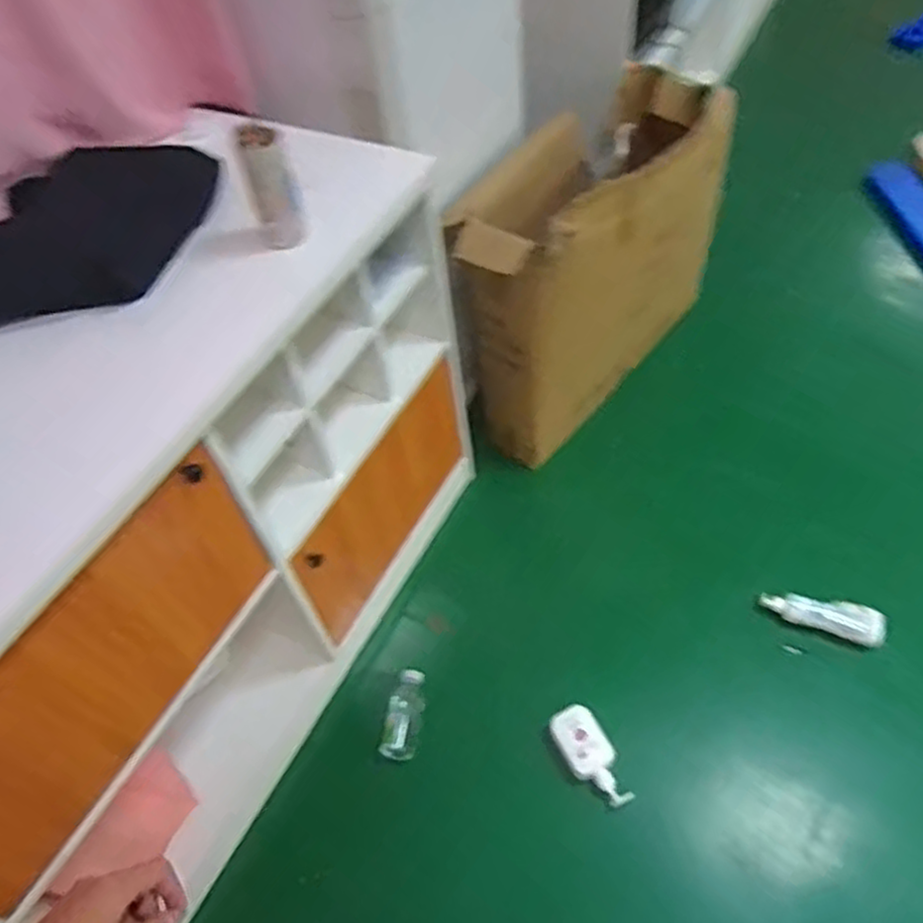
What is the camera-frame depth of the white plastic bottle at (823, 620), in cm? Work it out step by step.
Edge pixels: (761, 594), (886, 634)
Physical span across the line of sight ~ 28.0 cm
Apparent span = sqrt((886 - 761)**2 + (634 - 594)**2) = 131 px
Focal length ~ 740 px
Depth = focal length * physical span / apparent span = 740 * 28.0 / 131 = 158.2 cm
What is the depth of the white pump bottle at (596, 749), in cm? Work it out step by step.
Edge pixels: (563, 709), (619, 808)
Physical span across the line of sight ~ 22.0 cm
Apparent span = sqrt((619 - 563)**2 + (808 - 709)**2) = 114 px
Depth = focal length * physical span / apparent span = 740 * 22.0 / 114 = 142.8 cm
